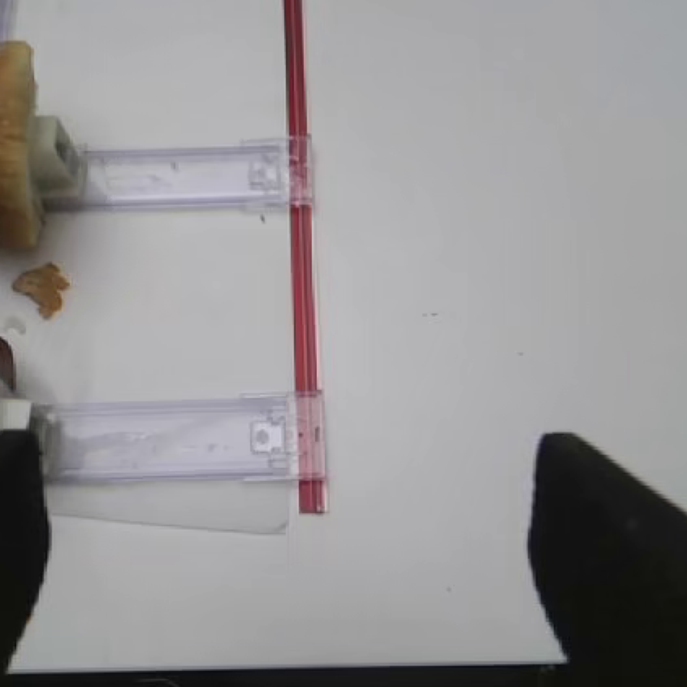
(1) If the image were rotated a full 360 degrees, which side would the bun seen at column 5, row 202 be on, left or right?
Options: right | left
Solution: left
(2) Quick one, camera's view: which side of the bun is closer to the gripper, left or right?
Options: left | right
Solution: right
